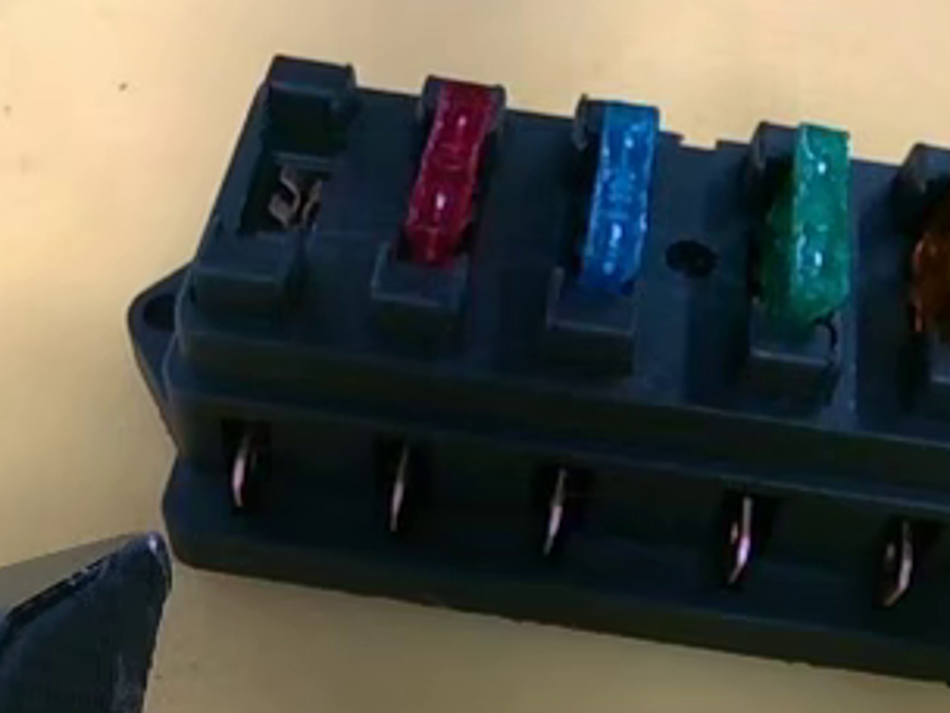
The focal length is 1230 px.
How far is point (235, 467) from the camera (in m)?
0.119
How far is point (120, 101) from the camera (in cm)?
16.9
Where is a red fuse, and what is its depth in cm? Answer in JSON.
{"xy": [467, 107], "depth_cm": 12.3}
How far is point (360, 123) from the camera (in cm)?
12.9
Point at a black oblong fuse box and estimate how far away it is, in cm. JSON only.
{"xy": [482, 358], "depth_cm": 11.5}
